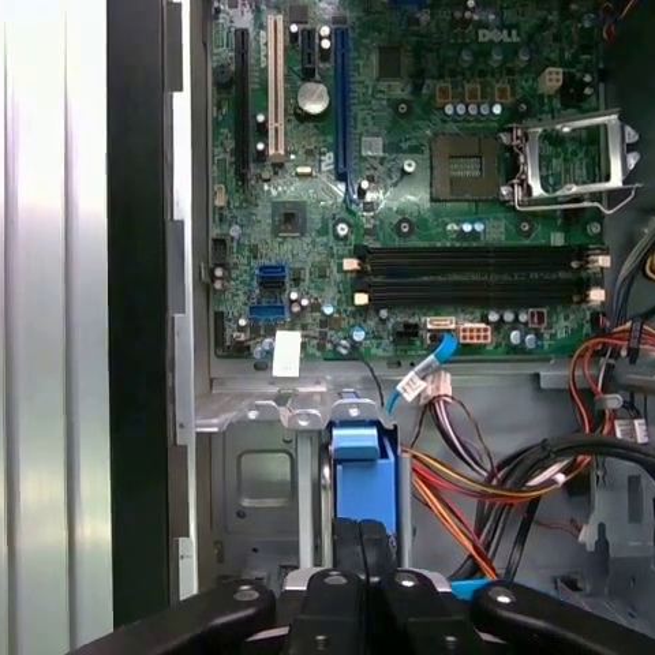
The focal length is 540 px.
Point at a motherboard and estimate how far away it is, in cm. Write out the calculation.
Position in the image: (370, 228)
Endpoints: (212, 180), (591, 180)
Size in the image = 591 - 212 = 379 px
True size ≈ 24.0 cm
Depth = focal length × true size / size in the image = 540 × 24.0 / 379 = 34.2 cm
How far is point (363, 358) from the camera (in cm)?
33.8
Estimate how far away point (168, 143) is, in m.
0.181
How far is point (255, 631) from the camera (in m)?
0.102
